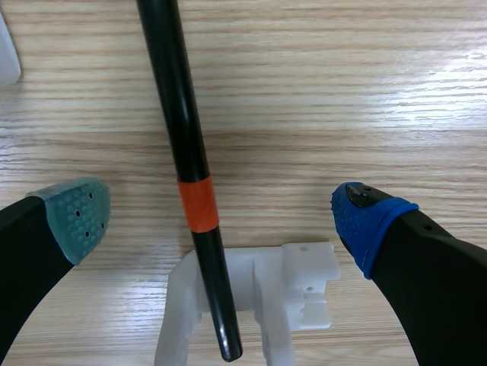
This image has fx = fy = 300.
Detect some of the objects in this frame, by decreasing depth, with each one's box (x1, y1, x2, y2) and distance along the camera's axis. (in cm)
1. white plastic object: [154, 242, 340, 366]; 14.5 cm
2. black rod: [137, 0, 242, 361]; 8.6 cm

